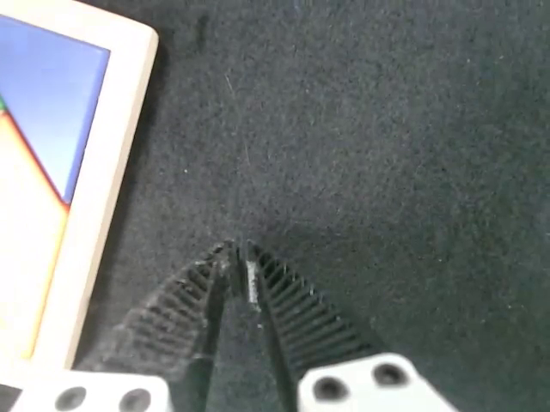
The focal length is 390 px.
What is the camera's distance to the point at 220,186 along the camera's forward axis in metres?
0.14

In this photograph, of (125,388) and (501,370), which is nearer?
(125,388)

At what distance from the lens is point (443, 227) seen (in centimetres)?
14.1

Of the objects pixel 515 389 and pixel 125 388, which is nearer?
pixel 125 388

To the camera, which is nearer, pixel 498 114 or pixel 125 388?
pixel 125 388

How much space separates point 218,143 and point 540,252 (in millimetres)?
124

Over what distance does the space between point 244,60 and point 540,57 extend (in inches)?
4.09

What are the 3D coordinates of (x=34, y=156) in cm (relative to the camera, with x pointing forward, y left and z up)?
(12.8, 7.7, 1.4)

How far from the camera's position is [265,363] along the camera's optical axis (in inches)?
5.58

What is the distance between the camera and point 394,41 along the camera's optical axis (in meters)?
0.13

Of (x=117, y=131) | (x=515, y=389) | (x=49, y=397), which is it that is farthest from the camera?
(x=515, y=389)

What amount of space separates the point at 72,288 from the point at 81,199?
0.101ft

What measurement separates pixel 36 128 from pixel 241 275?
0.08 metres

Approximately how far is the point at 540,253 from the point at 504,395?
2.21 inches

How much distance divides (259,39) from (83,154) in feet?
0.23

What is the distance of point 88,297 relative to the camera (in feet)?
0.44

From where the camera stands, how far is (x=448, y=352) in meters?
0.15

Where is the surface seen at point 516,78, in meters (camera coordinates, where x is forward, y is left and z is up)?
(0.137, -0.086, 0.043)

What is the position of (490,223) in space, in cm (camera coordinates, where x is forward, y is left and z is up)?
(14.2, -8.0, -0.9)

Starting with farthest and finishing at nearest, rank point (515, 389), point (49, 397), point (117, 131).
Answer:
point (515, 389) > point (117, 131) > point (49, 397)

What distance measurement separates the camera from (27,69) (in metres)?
0.12

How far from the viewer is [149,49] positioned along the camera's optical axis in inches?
4.95

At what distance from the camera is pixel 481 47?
0.14m
